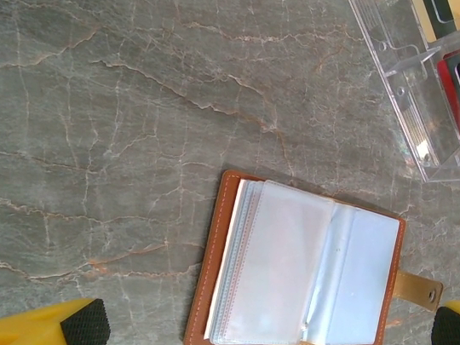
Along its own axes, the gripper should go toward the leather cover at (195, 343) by 0.042 m to the left and 0.086 m down.
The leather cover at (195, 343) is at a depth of 0.187 m.
